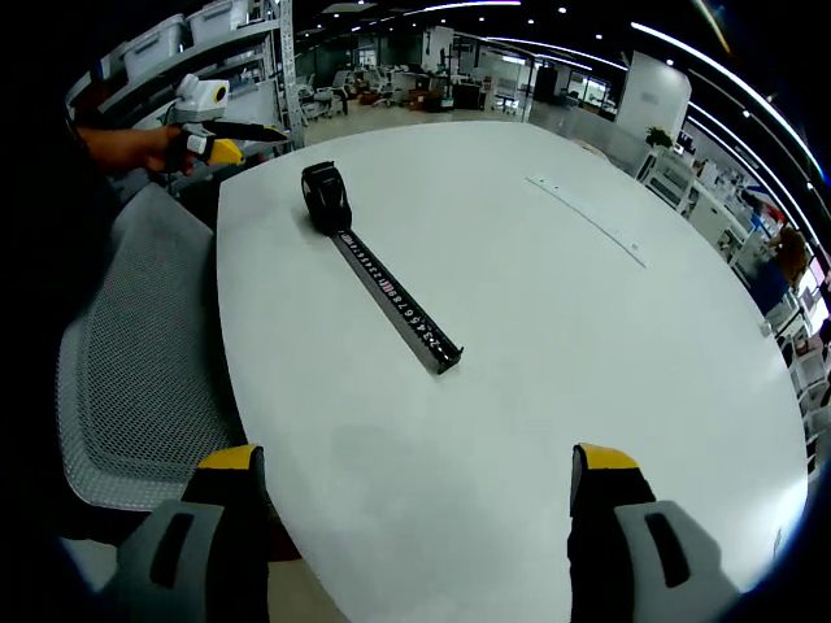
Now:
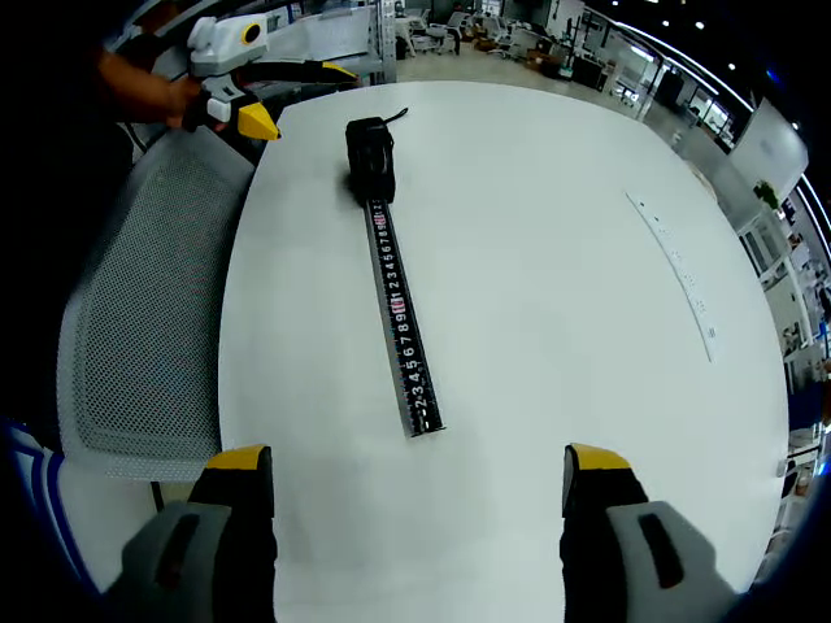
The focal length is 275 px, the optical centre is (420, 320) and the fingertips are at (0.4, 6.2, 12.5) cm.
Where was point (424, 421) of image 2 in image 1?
[443, 355]
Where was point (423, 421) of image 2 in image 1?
[443, 355]
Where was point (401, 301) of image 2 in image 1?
[388, 283]
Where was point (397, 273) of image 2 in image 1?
[377, 266]
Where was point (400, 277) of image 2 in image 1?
[380, 268]
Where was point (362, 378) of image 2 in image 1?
[378, 347]
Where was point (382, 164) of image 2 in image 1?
[338, 197]
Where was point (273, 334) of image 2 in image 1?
[282, 340]
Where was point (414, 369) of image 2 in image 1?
[419, 322]
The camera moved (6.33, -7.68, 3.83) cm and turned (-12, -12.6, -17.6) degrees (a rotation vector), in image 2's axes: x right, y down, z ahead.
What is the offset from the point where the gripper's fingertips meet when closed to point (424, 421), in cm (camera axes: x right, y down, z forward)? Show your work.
Same point in image 1: (443, 355)
Lens distortion: small
Without the rotation = (443, 355) rotated by (12, 12.6, 17.6) degrees = (502, 313)
Disparity in y = 313 - 421 = -108 px
Pixels from centre = 313 - 320 = -7 px
Depth = (focal length · move down - pixels from centre · move ahead) / disparity = (275 · (-7.68) - (-7) · 3.83) / (-108) = (-2112 - (-26.81)) / (-108) = -2085.19 / (-108) = 19.3 cm
Right of the camera ≈ 0.3 cm
Down from the camera ≈ 7.5 cm
Offset = (right, down, depth) - fingertips = (0.3, 7.5, 19.3) - (0.4, 6.2, 12.5) = (-0.1, 1.3, 6.8) cm
Between the fingers? no
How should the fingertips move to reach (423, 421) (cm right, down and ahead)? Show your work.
Same point in image 1: (443, 355)
Lens distortion: small
Without the rotation = (443, 355) rotated by (12, 12.6, 17.6) degrees = (502, 313)
Disparity in y = 313 - 421 = -108 px
Pixels from centre = 313 - 320 = -7 px
Depth = (focal length · move down - pixels from centre · move ahead) / disparity = (275 · (-7.68) - (-7) · 3.83) / (-108) = (-2112 - (-26.81)) / (-108) = -2085.19 / (-108) = 19.3 cm
Right of the camera ≈ 0.2 cm
Down from the camera ≈ 7.5 cm
Offset = (right, down, depth) - fingertips = (0.2, 7.5, 19.3) - (0.4, 6.2, 12.5) = (-0.2, 1.3, 6.8) cm
Between the fingers? no
